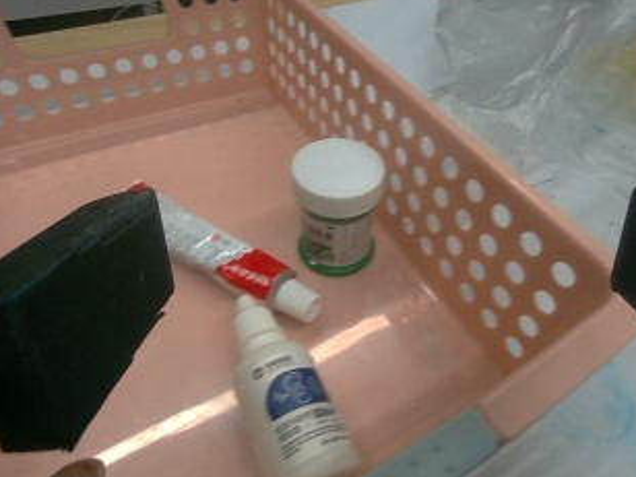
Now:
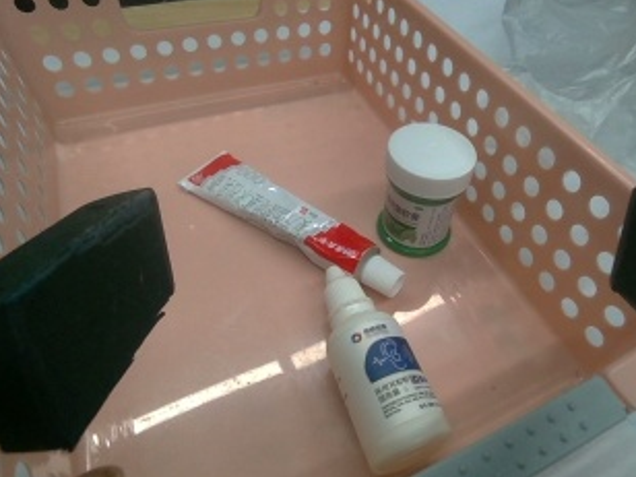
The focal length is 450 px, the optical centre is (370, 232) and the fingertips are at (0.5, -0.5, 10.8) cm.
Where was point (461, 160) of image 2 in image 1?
[368, 175]
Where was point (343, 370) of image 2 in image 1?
[247, 408]
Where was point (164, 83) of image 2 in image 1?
[72, 112]
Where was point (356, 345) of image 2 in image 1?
[257, 381]
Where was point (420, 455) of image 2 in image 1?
out of view
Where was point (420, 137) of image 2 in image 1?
[324, 154]
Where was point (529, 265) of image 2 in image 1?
[450, 276]
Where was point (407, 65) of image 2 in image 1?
[321, 78]
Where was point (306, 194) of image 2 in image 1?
[223, 220]
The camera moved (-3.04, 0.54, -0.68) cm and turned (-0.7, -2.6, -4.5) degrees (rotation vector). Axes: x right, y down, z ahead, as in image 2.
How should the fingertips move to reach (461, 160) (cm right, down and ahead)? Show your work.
Match in image 1: (368, 175)
Lens distortion: small
With the camera's turn undone = (368, 175) rotated by (0.7, 2.6, 4.5) degrees = (393, 170)
Disparity in x = 393 - 461 = -68 px
Pixels from centre = 393 - 370 = 23 px
Depth = (focal length · move right - pixels from centre · move ahead) / disparity = (450 · (-3.04) - 23 · (-0.68)) / (-68) = (-1368 - (-15.64)) / (-68) = -1352.36 / (-68) = 19.9 cm
Right of the camera = (x - centre x) · depth / focal length = (461 - 370) · 19.9 / 450 = 4.0 cm
Down from the camera = (y - centre y) · depth / focal length = (160 - 232) · 19.9 / 450 = -3.2 cm
From the fingertips = (right, down, depth) - fingertips = (4.0, -3.2, 19.9) - (0.5, -0.5, 10.8) = (3.5, -2.7, 9.1) cm
Is that point where the fingertips would close? no
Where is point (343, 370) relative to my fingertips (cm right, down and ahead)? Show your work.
Match in image 1: (247, 408)
Lens distortion: small
With the camera's turn undone = (247, 408) rotated by (0.7, 2.6, 4.5) degrees = (256, 390)
Disparity in x = 256 - 343 = -87 px
Pixels from centre = 256 - 370 = -114 px
Depth = (focal length · move right - pixels from centre · move ahead) / disparity = (450 · (-3.04) - (-114) · (-0.68)) / (-87) = (-1368 - 77.52) / (-87) = -1445.52 / (-87) = 16.6 cm
Right of the camera = (x - centre x) · depth / focal length = (343 - 370) · 16.6 / 450 = -1.0 cm
Down from the camera = (y - centre y) · depth / focal length = (370 - 232) · 16.6 / 450 = 5.1 cm
From the fingertips = (right, down, depth) - fingertips = (-1.0, 5.1, 16.6) - (0.5, -0.5, 10.8) = (-1.5, 5.6, 5.8) cm
Is that point where the fingertips would close? no
